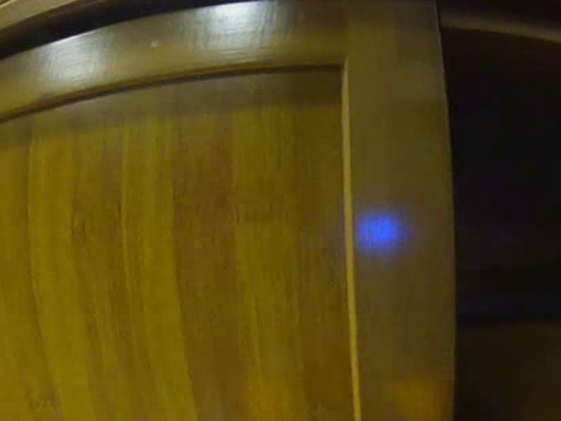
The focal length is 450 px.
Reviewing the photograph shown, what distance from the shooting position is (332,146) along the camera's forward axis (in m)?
0.14

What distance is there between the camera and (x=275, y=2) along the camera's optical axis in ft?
0.45

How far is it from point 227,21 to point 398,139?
75 millimetres

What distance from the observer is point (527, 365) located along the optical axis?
0.832 feet

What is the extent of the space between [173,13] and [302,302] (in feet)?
0.41

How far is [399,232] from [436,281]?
22mm

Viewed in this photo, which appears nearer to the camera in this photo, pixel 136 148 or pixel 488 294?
pixel 136 148

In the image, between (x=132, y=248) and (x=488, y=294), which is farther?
(x=488, y=294)

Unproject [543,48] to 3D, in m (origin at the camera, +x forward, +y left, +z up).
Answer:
(0.148, -0.100, 0.083)

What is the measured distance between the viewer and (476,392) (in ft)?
0.72

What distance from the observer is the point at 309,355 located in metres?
0.14

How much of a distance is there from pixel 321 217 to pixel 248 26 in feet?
0.26

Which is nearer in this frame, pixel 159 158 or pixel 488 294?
pixel 159 158

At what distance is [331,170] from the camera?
13.9cm

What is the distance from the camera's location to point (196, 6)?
14.3 centimetres

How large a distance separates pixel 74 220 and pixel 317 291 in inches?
3.60

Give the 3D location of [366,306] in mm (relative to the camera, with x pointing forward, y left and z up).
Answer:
(133, -27, -34)

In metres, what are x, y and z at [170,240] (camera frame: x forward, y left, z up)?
(0.144, 0.037, -0.010)

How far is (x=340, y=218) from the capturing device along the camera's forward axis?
0.14 metres

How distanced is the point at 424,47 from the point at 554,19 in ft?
0.21

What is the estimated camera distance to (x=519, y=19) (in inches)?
5.41
